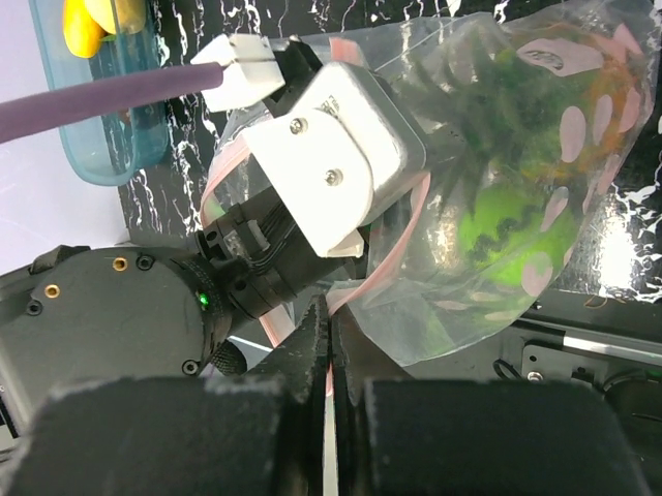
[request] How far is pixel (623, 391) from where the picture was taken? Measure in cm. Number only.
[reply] 32.3
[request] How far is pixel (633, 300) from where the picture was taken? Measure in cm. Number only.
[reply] 33.2
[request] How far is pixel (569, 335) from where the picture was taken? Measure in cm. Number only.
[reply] 37.0
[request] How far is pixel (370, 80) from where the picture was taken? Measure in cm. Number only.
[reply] 11.4
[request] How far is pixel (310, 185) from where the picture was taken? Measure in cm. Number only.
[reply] 11.6
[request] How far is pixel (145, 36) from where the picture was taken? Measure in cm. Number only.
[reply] 59.9
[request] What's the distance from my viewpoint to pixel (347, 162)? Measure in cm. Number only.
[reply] 10.9
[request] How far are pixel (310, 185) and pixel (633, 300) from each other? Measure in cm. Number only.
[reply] 33.9
